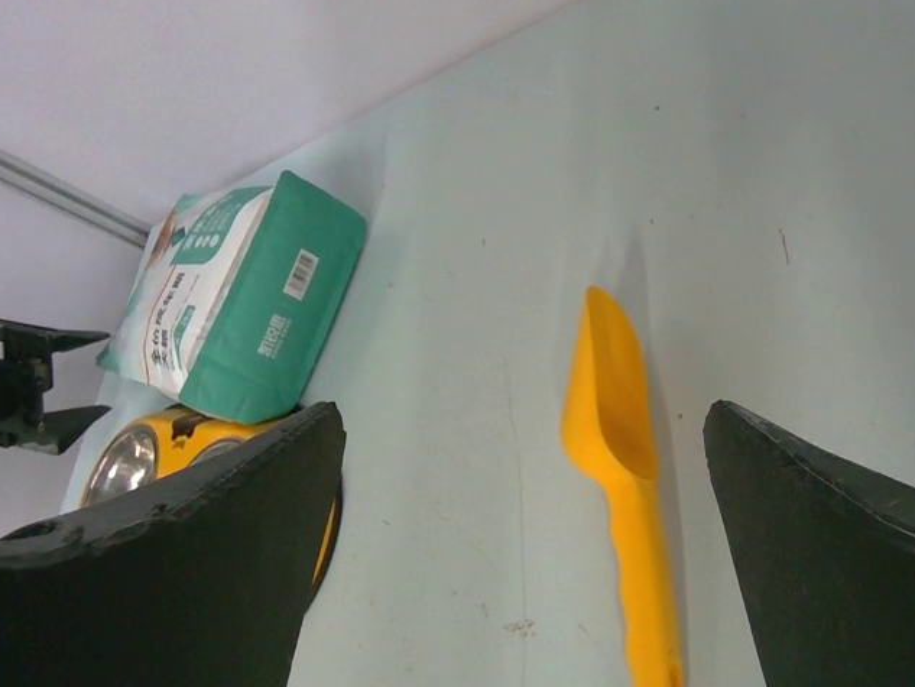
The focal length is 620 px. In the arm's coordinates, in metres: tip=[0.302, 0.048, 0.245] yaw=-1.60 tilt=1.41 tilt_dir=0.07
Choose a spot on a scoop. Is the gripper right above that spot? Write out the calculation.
Scoop: pixel (607, 423)
Going straight down, the gripper lands at: (762, 556)
Gap right in the picture ≈ -0.057 m
Gap up in the picture ≈ 0.066 m
Picture right, in the arm's axes = (cos(yaw), sin(yaw)) = (cos(-1.60), sin(-1.60)) = (-0.029, -1.000)
Picture up, in the arm's axes = (-sin(yaw), cos(yaw)) = (1.000, -0.029)
Move = gap right × picture right + gap up × picture up = -0.057 × (-0.029, -1.000) + 0.066 × (1.000, -0.029) = (0.068, 0.055) m
Target = tip + move = (0.302, 0.048) + (0.068, 0.055) = (0.370, 0.103) m
Length of the move = √(0.068² + 0.055²) = 0.087 m
Lined up (within 0.02 m)? 0.087 ≥ 0.02, so no
